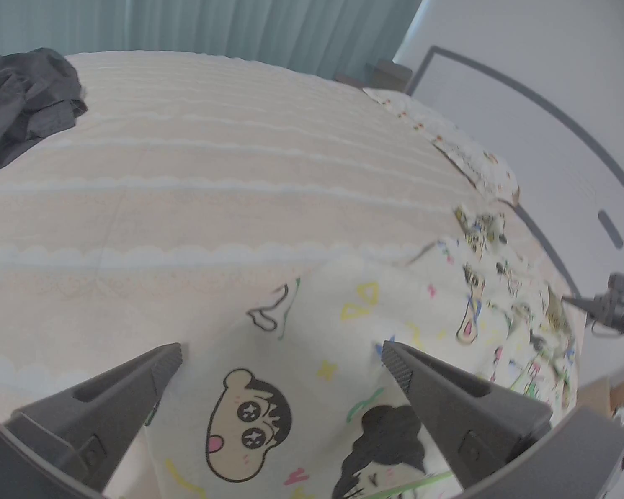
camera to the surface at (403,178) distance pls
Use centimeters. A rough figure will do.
34 centimeters
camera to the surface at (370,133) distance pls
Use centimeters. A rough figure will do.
45 centimeters
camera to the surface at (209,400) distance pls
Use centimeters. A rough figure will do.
8 centimeters
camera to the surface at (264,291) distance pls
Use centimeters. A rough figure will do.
13 centimeters
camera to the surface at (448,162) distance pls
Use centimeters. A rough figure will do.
60 centimeters
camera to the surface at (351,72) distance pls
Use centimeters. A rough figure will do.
125 centimeters
